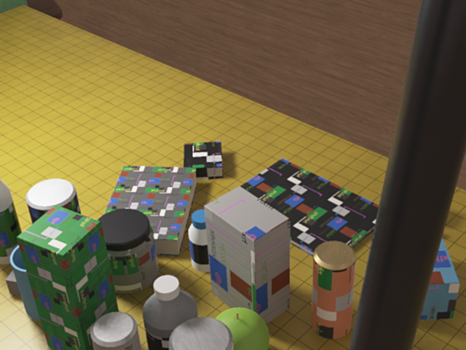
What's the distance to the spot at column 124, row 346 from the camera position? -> about 80.4 centimetres
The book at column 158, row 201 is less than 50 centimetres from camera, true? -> no
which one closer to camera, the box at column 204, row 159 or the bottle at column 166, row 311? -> the bottle
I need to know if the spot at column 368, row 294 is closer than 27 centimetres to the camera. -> no
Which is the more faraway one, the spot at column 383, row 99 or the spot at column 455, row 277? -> the spot at column 383, row 99
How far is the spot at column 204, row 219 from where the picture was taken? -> about 103.5 centimetres
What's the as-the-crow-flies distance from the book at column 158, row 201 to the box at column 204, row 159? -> about 14.2 centimetres
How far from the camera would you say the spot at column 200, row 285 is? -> about 105.4 centimetres
